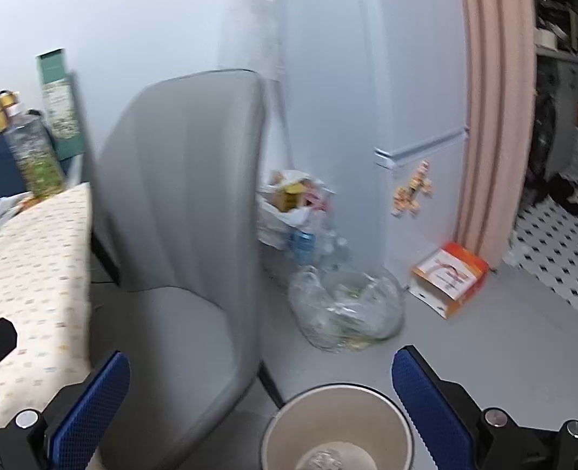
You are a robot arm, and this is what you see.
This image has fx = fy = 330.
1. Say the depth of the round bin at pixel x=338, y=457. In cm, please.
60.6
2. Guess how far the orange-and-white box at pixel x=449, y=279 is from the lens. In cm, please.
110.7
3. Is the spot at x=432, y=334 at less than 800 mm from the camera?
no
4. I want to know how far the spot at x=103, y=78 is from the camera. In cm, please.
87.0
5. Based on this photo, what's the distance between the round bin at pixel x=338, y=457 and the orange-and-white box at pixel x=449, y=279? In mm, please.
762
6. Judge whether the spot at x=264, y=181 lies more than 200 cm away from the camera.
no
